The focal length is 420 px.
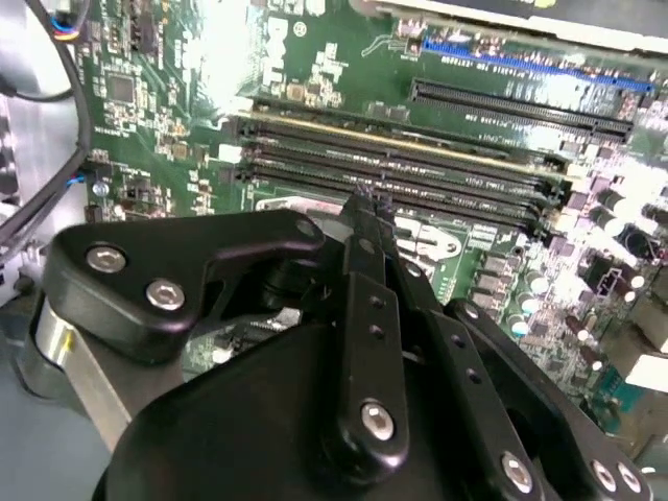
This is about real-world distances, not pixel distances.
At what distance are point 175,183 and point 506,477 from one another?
0.193 meters

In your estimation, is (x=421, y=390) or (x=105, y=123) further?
(x=105, y=123)

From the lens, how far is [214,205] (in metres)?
0.211

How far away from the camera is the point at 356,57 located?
0.572 ft

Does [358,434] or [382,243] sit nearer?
[358,434]

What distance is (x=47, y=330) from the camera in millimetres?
73

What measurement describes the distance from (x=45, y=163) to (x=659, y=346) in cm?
32.4

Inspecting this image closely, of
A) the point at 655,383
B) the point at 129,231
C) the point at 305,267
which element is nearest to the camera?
the point at 129,231

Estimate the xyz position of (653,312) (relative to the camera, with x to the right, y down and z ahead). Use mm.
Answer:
(150, 30, 191)

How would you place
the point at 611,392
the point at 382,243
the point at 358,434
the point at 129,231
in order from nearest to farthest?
1. the point at 358,434
2. the point at 129,231
3. the point at 382,243
4. the point at 611,392

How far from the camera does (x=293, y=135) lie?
0.613 feet

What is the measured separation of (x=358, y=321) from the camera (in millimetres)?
82

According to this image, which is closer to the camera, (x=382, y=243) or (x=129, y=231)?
(x=129, y=231)

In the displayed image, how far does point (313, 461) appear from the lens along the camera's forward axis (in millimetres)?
60

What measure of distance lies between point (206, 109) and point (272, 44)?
0.043m

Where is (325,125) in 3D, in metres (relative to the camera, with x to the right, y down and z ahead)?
(-0.003, -0.053, 0.180)

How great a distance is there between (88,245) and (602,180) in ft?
0.656

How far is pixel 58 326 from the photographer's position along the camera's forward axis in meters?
0.071

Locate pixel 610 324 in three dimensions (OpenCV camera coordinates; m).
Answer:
(0.143, 0.039, 0.211)

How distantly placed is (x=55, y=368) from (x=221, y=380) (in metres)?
0.035

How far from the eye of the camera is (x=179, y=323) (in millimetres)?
68

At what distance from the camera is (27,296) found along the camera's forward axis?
0.259 meters

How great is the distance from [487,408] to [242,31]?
0.561ft
